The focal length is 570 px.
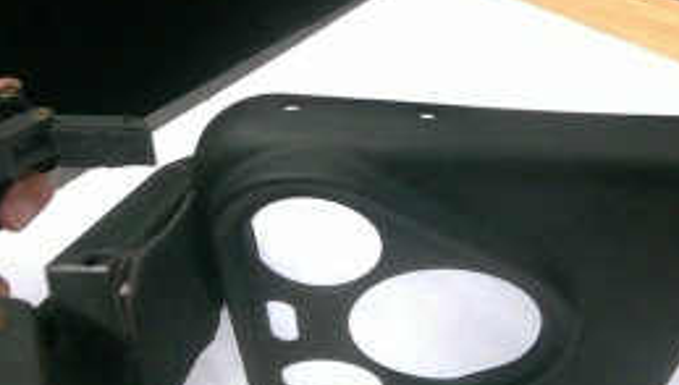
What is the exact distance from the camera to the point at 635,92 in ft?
1.191

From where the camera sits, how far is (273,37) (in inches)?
54.32

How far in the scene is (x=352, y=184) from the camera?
0.072 metres

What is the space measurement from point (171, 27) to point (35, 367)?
1237 mm

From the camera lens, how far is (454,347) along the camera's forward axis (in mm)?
287

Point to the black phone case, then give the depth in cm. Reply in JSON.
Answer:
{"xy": [481, 231], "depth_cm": 7.4}

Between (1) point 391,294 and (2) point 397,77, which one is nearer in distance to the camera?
(1) point 391,294

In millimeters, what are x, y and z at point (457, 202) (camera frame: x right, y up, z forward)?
(15, -1, 72)

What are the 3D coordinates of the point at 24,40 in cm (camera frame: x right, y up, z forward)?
(-54.7, 26.9, 104.6)

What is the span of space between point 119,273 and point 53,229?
39.7cm

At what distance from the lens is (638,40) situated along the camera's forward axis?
1.391ft

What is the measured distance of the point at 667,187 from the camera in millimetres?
67

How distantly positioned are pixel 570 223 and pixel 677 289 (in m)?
0.020

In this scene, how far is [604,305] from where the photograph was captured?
79 mm

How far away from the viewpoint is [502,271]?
7.7 cm

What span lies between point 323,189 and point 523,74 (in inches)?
14.48

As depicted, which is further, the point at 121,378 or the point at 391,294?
the point at 391,294

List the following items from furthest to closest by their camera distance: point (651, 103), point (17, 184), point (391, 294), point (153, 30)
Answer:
point (153, 30)
point (651, 103)
point (391, 294)
point (17, 184)
